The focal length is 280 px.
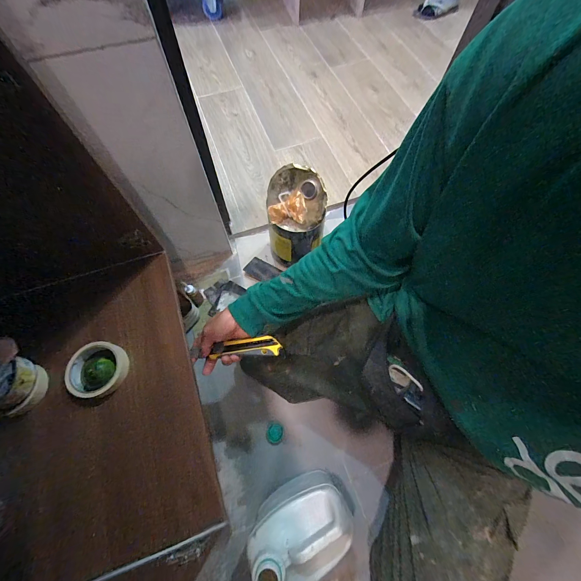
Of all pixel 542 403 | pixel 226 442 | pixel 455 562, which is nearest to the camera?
pixel 542 403

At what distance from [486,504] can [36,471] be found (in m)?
0.726

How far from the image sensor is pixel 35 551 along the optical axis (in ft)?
1.384

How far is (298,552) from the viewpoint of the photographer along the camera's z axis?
16.99 inches

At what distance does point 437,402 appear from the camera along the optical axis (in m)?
0.389

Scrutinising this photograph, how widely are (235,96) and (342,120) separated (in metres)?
0.502

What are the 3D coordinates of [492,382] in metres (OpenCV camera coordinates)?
(0.235, 0.107, 0.323)

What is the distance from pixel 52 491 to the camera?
0.470 m

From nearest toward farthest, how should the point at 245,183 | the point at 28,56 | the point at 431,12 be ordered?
1. the point at 28,56
2. the point at 245,183
3. the point at 431,12

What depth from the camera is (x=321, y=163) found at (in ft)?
3.527

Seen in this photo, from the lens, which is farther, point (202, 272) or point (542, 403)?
point (202, 272)

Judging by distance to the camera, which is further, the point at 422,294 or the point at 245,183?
the point at 245,183

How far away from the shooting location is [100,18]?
0.345 m

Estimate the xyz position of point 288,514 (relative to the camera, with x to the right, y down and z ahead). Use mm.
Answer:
(-4, 380, 473)

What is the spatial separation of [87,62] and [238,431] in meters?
0.752

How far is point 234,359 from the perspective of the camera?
1.664 feet

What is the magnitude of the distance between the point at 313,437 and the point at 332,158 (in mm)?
976

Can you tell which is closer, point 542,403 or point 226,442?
point 542,403

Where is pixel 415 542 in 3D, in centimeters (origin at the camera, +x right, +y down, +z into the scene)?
(19.4, 39.1, 43.2)

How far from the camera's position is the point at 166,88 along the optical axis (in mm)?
459

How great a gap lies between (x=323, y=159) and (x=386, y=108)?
0.448m

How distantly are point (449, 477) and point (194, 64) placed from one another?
1.771 metres

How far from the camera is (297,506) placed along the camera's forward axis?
18.96 inches
